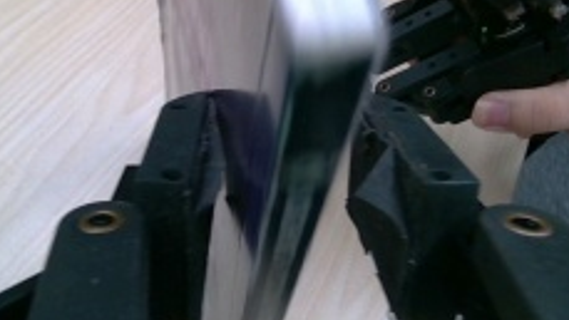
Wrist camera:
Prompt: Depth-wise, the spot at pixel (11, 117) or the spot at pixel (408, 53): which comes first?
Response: spot at pixel (408, 53)

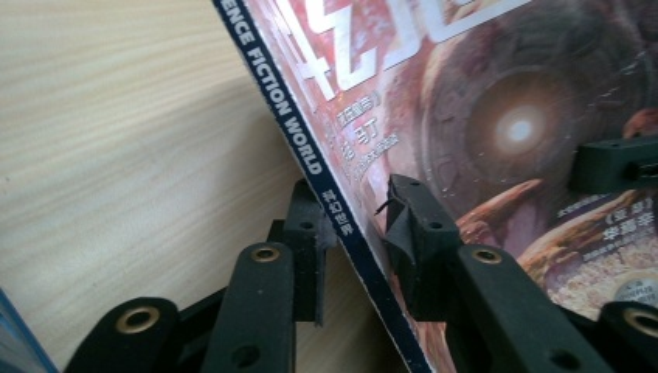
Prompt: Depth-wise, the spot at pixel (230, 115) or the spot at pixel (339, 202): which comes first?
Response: spot at pixel (339, 202)

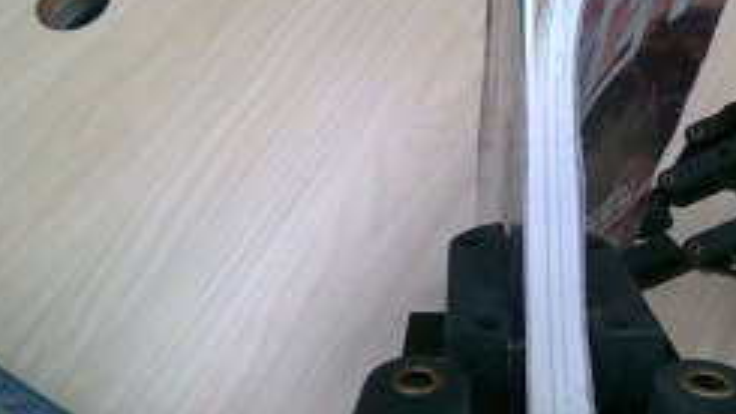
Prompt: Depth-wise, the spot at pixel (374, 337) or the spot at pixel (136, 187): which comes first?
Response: spot at pixel (374, 337)

